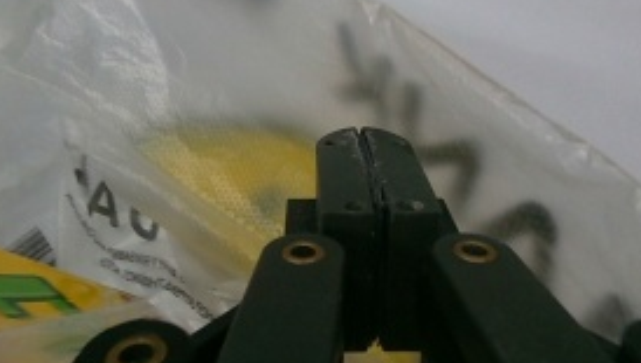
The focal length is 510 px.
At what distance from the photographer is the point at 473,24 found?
18.9 cm

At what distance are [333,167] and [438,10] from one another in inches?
4.99

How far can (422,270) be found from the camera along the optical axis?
0.079m

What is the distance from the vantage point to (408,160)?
0.097m

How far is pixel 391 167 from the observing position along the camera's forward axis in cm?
9.4

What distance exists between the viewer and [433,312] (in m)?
0.076

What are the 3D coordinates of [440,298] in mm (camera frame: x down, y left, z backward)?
(16, -17, -71)

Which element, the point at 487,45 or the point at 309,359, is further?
the point at 487,45

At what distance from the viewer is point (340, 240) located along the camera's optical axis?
82mm

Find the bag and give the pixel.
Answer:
(185, 76)

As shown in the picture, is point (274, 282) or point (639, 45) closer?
point (274, 282)

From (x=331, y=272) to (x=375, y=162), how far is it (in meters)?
0.032

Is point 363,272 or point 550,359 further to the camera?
point 363,272

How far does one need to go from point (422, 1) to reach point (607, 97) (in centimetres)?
7.8

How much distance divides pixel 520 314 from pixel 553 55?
142 mm

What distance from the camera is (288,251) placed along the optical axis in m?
0.076

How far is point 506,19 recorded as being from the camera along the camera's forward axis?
7.33 inches

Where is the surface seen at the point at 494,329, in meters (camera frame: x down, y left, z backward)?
(0.017, -0.020, -0.059)
